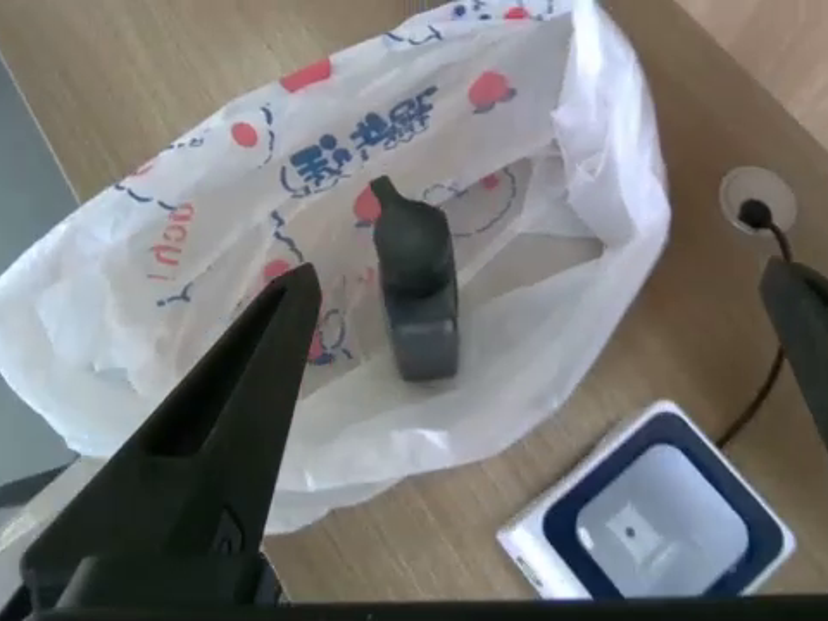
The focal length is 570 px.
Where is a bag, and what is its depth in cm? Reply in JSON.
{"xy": [202, 225], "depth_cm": 29.1}
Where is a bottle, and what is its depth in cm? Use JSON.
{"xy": [413, 294], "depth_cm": 26.3}
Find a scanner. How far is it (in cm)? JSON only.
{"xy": [651, 526], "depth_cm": 27.1}
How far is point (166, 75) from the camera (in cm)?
41.4
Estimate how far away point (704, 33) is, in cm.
45.8
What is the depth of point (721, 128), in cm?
42.9
